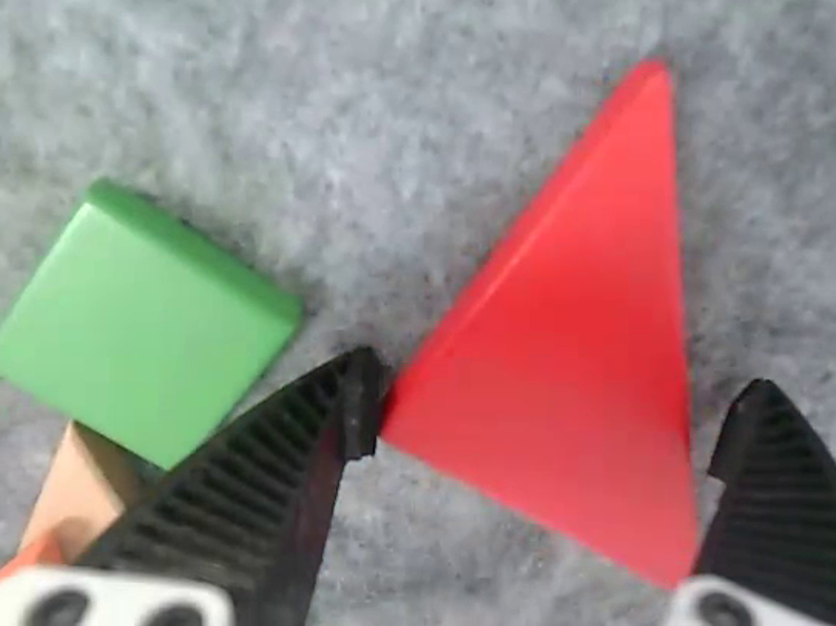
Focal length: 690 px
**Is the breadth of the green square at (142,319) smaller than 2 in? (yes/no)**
Yes.

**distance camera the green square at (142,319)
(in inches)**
The camera is 4 in from the green square at (142,319).

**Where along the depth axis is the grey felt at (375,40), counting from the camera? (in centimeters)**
The camera is 9 cm from the grey felt at (375,40).

